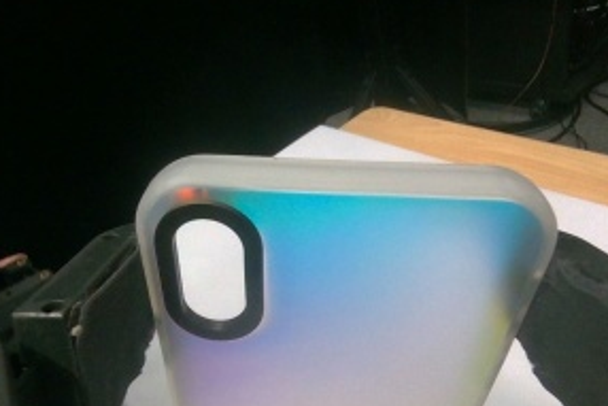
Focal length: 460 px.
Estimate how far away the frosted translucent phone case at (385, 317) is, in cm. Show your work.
Physical size ≈ 6.5 cm
Opposite edges: (156, 317), (521, 317)
Size in pixels = 521 − 156 = 365 px
Depth = focal length × physical size ÷ size in pixels = 460 × 6.5 ÷ 365 = 8.2 cm
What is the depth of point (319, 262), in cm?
7.5
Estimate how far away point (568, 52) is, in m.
1.396
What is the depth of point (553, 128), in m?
1.497
